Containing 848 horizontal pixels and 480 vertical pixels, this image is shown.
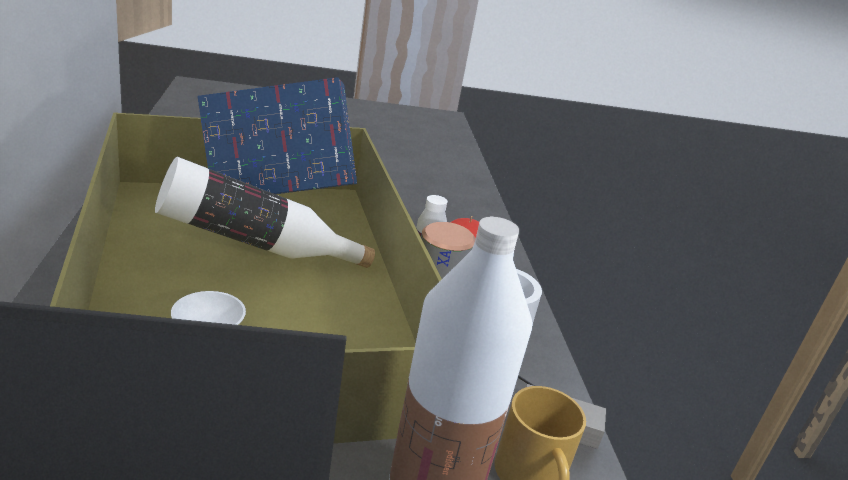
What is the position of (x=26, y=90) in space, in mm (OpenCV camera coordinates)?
(-648, -244, 1119)

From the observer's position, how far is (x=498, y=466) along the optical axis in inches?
27.86

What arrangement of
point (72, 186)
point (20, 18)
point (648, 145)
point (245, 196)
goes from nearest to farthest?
point (245, 196), point (20, 18), point (72, 186), point (648, 145)

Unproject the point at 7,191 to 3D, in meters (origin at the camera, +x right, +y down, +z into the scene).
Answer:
(-0.658, -0.077, 1.085)

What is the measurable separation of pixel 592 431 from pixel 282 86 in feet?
2.035

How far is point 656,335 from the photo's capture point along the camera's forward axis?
8.894ft

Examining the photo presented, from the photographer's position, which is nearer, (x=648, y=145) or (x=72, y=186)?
(x=72, y=186)

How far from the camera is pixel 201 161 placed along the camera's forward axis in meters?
1.138

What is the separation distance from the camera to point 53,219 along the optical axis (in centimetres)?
129.1

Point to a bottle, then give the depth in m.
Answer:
(251, 215), 0.885 m

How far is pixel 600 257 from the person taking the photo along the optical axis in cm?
321.4

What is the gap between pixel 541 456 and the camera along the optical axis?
0.663 m

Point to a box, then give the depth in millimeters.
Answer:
(281, 136), 984 millimeters

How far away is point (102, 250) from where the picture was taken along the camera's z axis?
93.6 cm

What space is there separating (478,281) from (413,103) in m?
2.192

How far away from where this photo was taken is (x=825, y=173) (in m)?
4.930

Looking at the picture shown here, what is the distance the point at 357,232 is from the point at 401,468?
0.554m

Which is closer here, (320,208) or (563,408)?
(563,408)

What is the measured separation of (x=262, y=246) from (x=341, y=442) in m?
0.316
